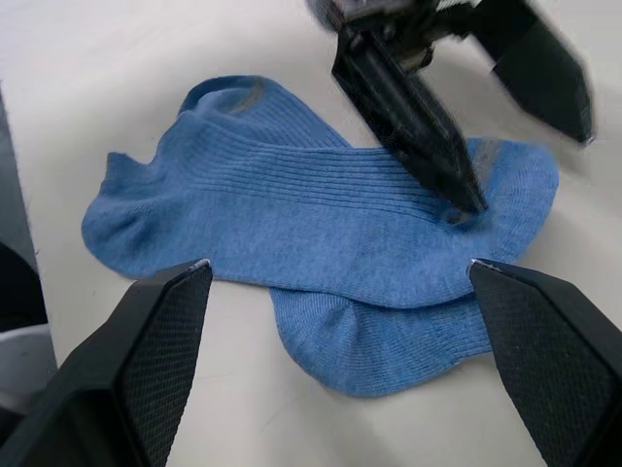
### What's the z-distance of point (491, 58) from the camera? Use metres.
0.169 m.

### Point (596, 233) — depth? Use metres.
0.152 m.

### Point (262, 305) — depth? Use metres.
0.162 m.

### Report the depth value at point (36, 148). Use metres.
0.269 m.

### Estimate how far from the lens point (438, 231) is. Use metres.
0.153 m.

